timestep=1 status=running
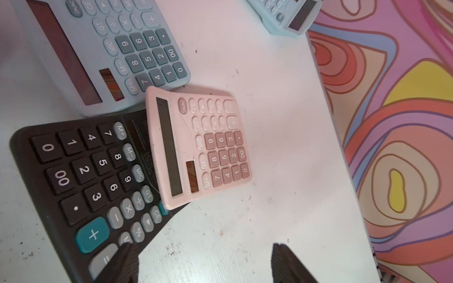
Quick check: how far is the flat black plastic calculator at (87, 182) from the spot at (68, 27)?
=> 0.145 meters.
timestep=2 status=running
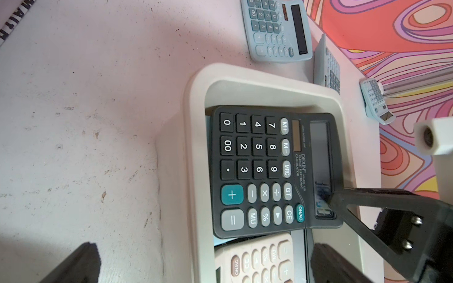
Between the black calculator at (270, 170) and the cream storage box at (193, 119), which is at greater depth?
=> The black calculator.
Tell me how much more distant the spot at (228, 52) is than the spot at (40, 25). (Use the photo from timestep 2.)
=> 0.152 meters.
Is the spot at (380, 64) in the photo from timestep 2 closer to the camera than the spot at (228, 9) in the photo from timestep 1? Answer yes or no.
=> No.
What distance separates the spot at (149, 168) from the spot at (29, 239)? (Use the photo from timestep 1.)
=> 0.117 meters.
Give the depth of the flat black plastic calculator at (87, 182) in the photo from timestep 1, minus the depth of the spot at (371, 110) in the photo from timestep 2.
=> -0.510 meters.
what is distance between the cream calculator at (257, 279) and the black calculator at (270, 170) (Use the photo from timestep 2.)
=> 0.108 meters.
